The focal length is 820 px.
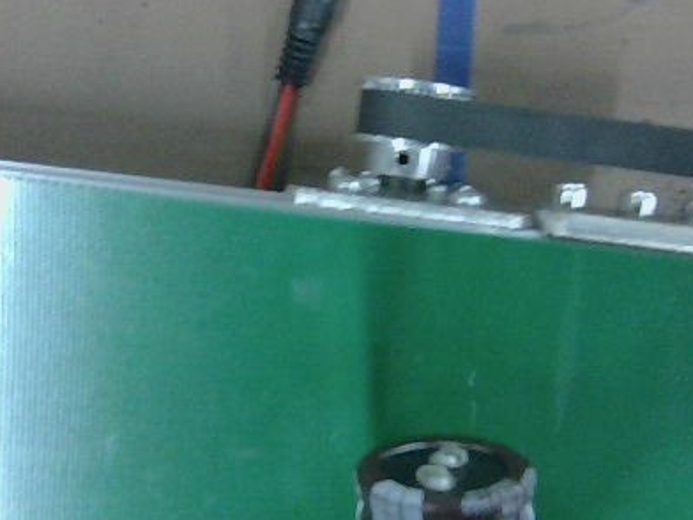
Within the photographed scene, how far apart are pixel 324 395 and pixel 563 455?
0.05m

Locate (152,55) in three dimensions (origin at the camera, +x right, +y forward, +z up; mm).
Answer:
(-50, 218, 53)

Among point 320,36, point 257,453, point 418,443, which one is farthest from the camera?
point 320,36

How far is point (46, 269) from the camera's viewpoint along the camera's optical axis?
160 millimetres

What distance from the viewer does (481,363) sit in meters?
0.16

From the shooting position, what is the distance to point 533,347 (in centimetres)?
16.3

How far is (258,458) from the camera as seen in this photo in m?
0.17

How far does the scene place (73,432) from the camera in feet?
0.54

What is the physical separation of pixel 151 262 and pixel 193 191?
0.02m

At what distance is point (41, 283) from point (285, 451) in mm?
58

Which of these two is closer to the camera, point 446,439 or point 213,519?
point 446,439

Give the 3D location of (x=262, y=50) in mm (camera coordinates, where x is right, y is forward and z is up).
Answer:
(-22, 218, 55)

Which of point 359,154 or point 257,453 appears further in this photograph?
point 359,154

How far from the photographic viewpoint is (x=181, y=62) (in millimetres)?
218

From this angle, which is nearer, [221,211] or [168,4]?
[221,211]

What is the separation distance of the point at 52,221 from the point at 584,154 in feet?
0.35

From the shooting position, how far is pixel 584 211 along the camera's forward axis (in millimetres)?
162

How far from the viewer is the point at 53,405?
16.5cm

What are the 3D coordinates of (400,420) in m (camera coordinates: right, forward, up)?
(0.011, 0.165, -0.033)

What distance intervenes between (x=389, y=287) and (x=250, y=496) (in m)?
0.05

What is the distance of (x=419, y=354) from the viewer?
0.535 ft

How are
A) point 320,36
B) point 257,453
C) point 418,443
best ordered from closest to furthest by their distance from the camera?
point 418,443, point 257,453, point 320,36
